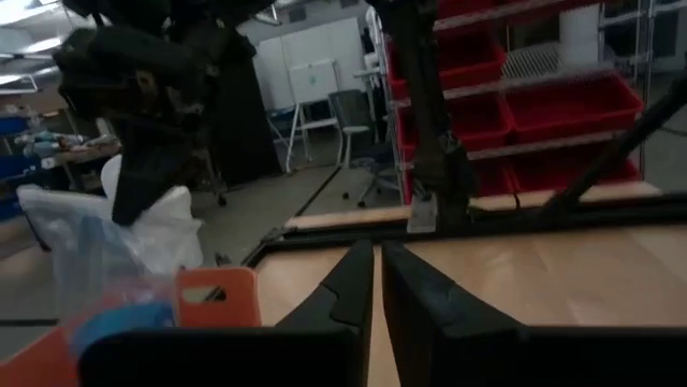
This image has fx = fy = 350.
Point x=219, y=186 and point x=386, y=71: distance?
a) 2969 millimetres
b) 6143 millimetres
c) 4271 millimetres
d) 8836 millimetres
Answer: a
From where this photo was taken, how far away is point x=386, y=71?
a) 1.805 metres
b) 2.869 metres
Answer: a
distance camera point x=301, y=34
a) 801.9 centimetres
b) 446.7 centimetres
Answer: b
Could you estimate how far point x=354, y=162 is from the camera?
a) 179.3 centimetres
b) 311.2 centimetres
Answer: b
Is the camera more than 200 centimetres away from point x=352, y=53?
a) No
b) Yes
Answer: b
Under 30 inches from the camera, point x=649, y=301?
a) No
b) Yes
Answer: b
